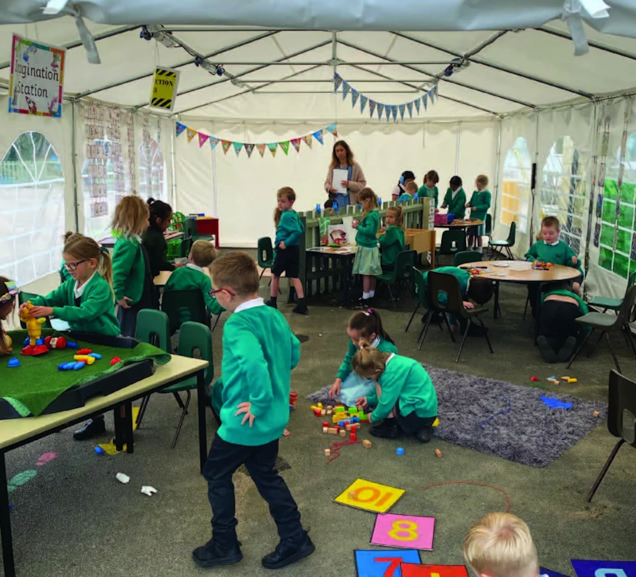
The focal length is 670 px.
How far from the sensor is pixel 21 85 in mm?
5349

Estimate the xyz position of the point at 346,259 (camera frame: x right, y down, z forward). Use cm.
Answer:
(38, -38, 872)

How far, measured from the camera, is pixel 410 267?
816 cm

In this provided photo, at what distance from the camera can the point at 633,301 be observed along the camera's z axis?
5.88 metres

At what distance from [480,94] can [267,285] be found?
185 inches

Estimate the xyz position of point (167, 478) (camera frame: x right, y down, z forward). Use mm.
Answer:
(-882, 1116, 3938)

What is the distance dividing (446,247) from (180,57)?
4.42m

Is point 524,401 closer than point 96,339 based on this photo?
No

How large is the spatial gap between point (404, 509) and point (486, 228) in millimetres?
9484

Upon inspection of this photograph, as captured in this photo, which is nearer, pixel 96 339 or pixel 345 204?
pixel 96 339

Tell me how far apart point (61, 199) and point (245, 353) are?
21.5 feet

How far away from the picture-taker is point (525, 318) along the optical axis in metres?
7.90

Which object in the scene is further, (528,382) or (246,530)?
(528,382)

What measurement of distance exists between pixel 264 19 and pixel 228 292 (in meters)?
1.13

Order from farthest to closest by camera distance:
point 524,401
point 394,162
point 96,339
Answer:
1. point 394,162
2. point 524,401
3. point 96,339

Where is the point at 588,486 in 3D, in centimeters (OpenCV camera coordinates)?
(157, 115, 387)

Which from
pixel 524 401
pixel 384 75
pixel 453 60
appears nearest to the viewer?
pixel 524 401

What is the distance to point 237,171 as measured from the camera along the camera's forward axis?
13.6m

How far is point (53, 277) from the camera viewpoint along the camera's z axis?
838 centimetres

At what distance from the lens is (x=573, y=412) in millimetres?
4936

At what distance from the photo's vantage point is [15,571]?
3.06 meters

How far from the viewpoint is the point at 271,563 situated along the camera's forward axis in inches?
122

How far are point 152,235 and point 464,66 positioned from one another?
15.3 feet
